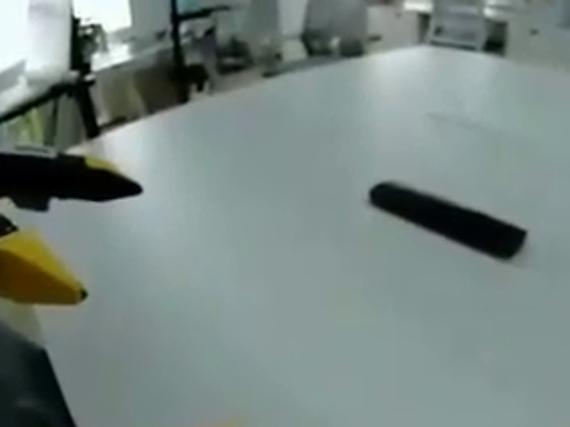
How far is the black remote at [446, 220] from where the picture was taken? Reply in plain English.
The black remote at [446, 220] is at a depth of 1.1 feet.
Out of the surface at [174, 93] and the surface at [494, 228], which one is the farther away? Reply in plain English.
Seen from the camera, of the surface at [174, 93] and the surface at [494, 228] the further one is the surface at [174, 93].
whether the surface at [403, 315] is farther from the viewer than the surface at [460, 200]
no
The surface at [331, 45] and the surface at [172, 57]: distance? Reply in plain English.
distance from the surface at [331, 45] to the surface at [172, 57] is roughly 2.8 feet
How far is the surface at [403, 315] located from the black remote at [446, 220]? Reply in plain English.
distance from the surface at [403, 315] to the black remote at [446, 220] is roughly 0.4 feet
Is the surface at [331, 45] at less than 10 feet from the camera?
yes
